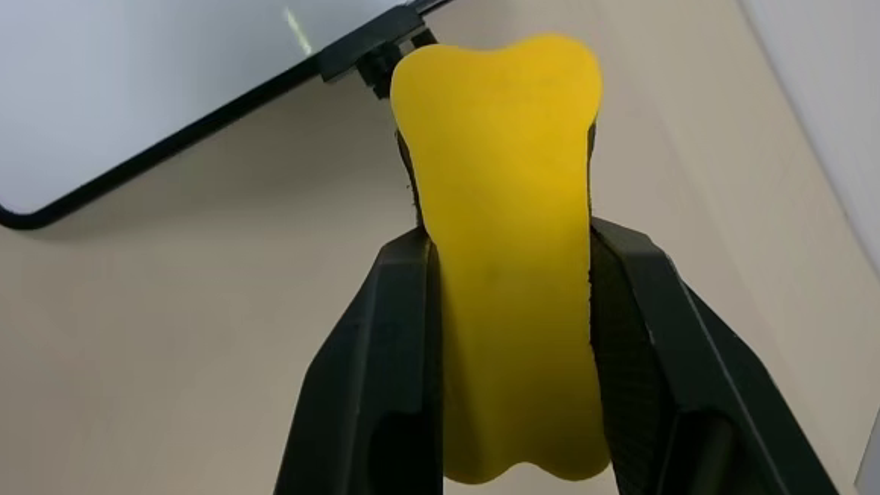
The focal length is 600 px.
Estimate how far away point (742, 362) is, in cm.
6.5
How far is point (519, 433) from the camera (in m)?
0.08
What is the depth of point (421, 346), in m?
0.07
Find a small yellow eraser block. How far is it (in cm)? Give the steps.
Pixel: (493, 123)
Edges: (495, 52), (508, 468)
Size in pixels = √((508 − 495)² + (468 − 52)²) = 416 px
True size ≈ 6.1 cm
Distance = focal length × true size ÷ size in pixels = 600 × 6.1 ÷ 416 = 8.8 cm
